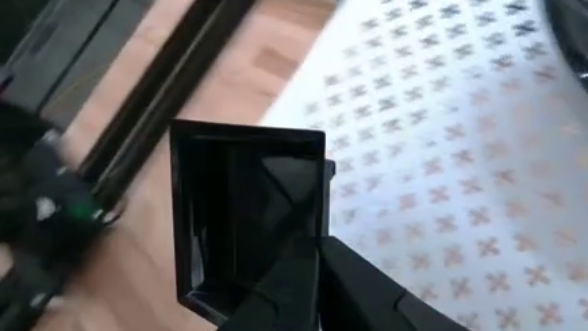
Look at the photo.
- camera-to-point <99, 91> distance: 58 centimetres
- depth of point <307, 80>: 21 centimetres
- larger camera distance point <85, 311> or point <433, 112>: point <85, 311>
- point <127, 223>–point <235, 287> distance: 36 centimetres
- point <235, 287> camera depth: 13 centimetres
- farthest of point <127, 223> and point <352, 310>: point <127, 223>
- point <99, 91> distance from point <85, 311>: 29 centimetres
